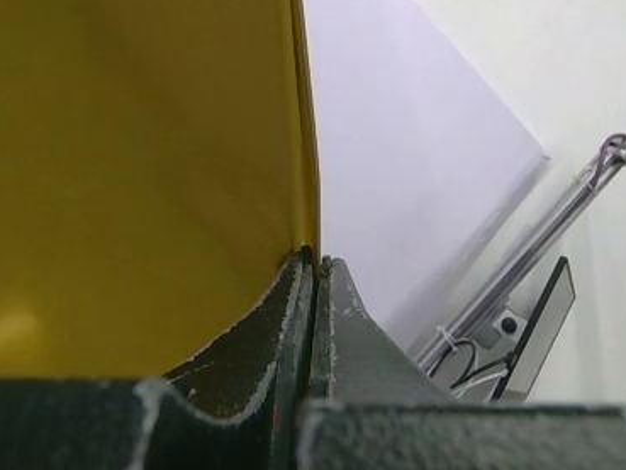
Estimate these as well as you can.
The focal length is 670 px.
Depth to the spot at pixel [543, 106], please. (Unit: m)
The spot at pixel [543, 106] sits about 1.035 m away.

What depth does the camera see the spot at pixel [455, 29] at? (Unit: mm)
Close to 960 mm.

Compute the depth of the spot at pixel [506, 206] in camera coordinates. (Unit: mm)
I'd estimate 1054 mm.

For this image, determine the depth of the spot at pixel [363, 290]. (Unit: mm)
Somewhere near 992 mm.

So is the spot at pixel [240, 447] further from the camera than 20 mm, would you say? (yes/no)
Yes

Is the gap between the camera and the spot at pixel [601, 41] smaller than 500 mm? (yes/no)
No

